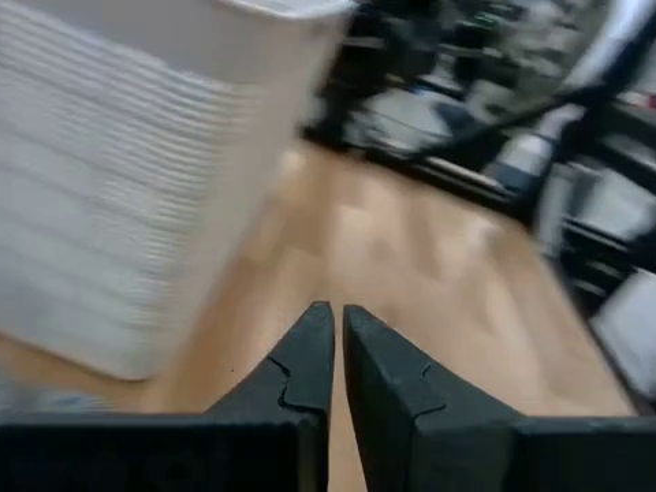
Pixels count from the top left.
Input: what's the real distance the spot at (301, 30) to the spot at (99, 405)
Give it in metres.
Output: 0.193 metres
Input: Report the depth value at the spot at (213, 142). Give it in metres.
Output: 0.171 metres
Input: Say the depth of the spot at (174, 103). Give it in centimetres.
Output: 16.3 centimetres
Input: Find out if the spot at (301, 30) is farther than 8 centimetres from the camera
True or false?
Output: true
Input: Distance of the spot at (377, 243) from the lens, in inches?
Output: 20.6 inches
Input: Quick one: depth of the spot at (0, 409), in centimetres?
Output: 17.9 centimetres
